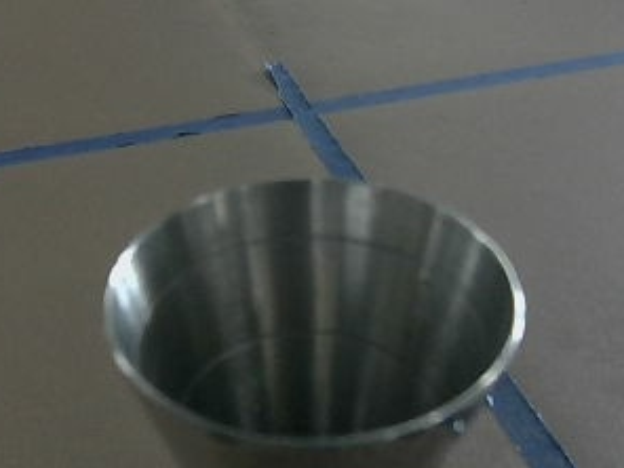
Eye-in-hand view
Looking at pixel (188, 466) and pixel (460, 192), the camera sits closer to pixel (188, 466).
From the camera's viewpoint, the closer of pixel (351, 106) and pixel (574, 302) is pixel (574, 302).
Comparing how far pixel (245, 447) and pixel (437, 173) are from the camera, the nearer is pixel (245, 447).
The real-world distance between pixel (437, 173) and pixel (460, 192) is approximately 0.5 in.
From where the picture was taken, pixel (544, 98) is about 15.5 in away.
